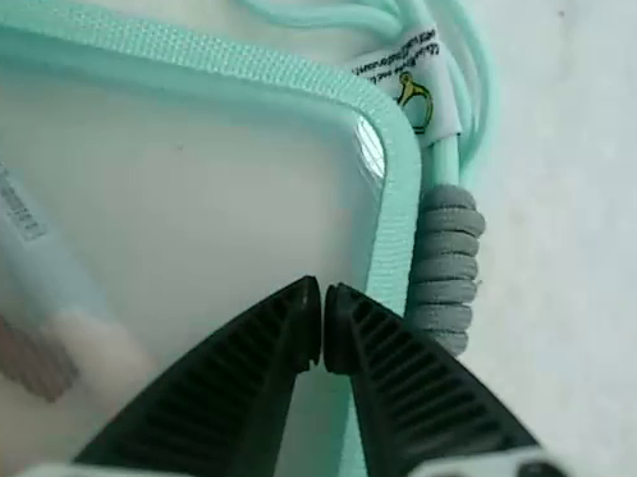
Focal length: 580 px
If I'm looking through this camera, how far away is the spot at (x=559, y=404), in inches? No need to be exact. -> 6
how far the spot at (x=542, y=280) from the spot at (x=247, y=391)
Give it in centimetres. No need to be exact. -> 9
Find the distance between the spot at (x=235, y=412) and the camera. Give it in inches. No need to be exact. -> 4
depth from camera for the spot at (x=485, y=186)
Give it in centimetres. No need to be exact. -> 16
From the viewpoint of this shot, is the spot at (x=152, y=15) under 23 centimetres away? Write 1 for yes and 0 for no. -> 1
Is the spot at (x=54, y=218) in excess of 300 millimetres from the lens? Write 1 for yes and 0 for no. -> 0
